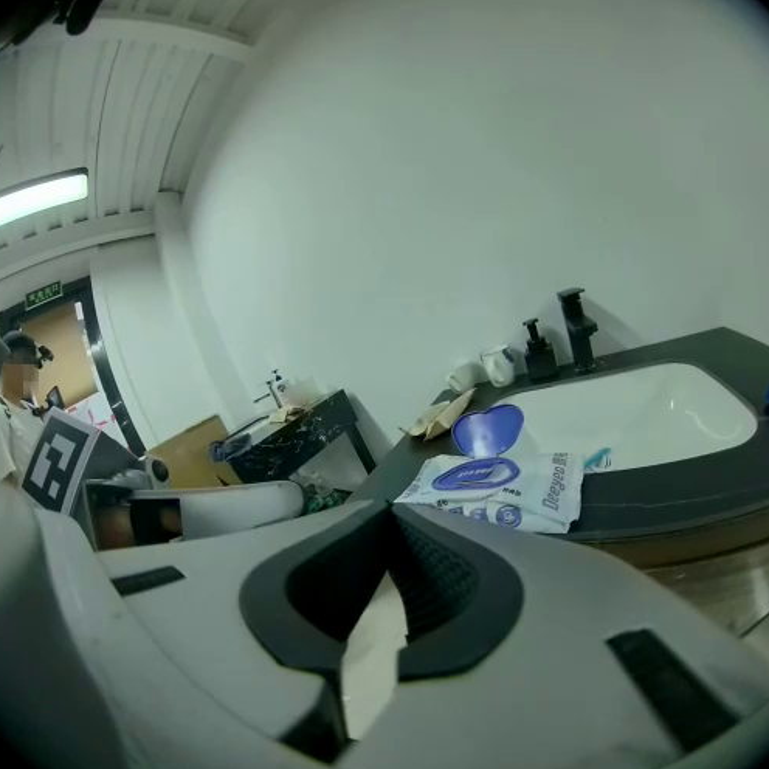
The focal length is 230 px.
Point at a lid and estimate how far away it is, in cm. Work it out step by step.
Location: (489, 430)
Endpoints: (454, 444), (523, 422)
Apparent span = √((523 - 454)² + (444 - 422)²) = 72 px
Physical span ≈ 10.5 cm
Distance from the camera = focal length · physical span / apparent span = 230 · 10.5 / 72 = 33.5 cm
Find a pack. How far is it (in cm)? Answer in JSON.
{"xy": [501, 489], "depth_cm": 21.2}
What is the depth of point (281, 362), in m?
1.09
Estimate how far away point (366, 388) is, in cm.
87.0
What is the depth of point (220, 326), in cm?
131.8
